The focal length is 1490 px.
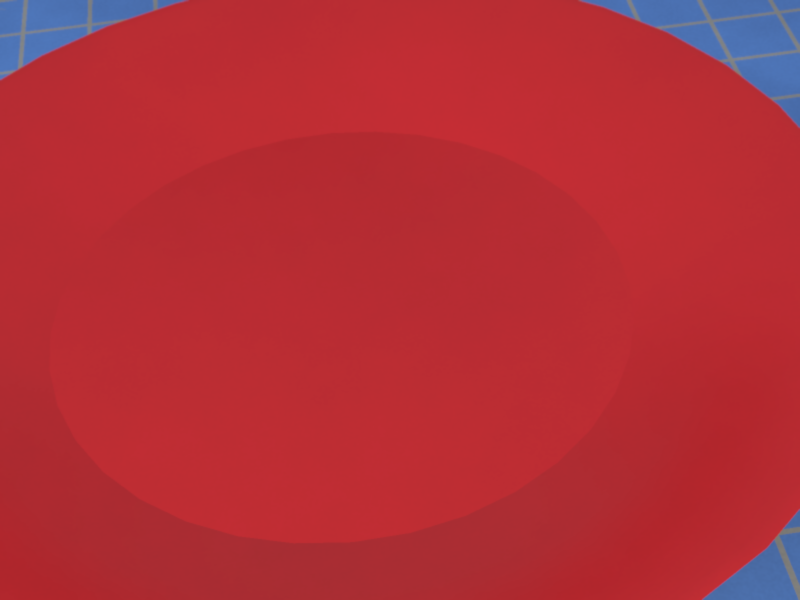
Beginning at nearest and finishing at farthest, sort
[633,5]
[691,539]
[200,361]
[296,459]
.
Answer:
[691,539] → [296,459] → [200,361] → [633,5]

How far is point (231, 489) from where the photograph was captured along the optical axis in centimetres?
29.6

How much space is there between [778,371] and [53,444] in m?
0.148

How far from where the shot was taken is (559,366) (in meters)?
0.315

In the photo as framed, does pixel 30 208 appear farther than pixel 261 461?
Yes

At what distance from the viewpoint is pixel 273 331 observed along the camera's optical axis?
0.328 m

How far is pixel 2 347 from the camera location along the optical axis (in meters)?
0.325

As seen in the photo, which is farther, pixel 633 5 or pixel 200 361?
pixel 633 5

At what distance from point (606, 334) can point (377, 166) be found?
0.080 m

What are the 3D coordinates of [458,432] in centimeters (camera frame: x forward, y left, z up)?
(30.4, -1.2, -2.7)

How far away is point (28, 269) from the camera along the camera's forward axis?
343 millimetres

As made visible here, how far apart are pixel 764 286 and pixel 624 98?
0.073 metres

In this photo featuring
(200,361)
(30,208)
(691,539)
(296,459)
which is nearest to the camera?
(691,539)

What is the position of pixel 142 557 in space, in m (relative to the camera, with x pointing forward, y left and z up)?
(0.279, 0.048, -0.048)

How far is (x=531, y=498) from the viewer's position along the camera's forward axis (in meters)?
0.288

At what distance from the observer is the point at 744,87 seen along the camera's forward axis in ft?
1.166

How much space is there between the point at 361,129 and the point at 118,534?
13.7 cm

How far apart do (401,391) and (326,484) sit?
0.029 meters

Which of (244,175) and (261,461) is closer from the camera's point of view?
(261,461)

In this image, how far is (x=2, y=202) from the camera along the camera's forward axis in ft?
1.161

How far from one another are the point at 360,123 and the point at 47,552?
14.9cm

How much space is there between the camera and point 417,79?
1.261 feet

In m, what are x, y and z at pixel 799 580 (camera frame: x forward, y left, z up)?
(0.278, -0.075, -0.052)
